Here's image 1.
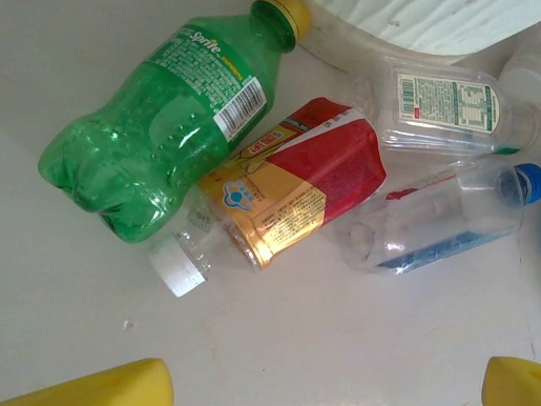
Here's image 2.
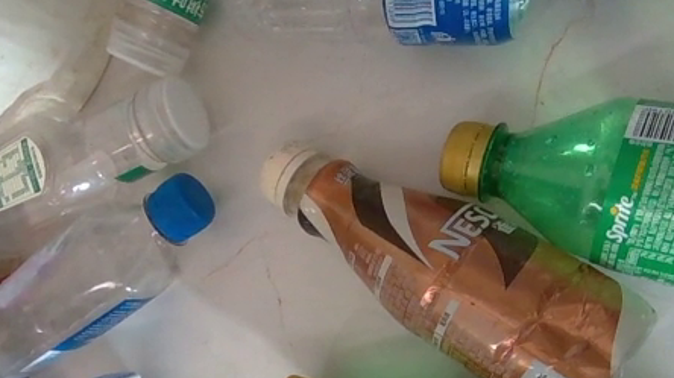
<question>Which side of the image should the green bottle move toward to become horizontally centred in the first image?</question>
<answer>right</answer>
